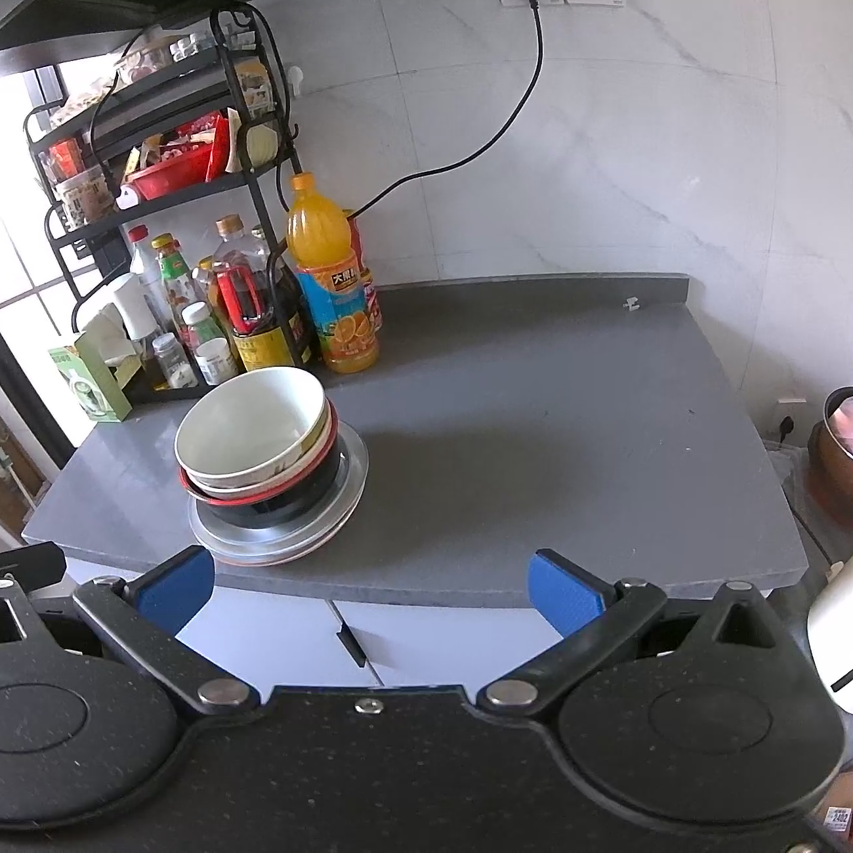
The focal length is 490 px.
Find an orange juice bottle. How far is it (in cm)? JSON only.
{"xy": [317, 226], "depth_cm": 55.6}
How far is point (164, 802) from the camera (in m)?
0.036
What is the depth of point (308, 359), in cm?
73.0
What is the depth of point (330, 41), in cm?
51.3
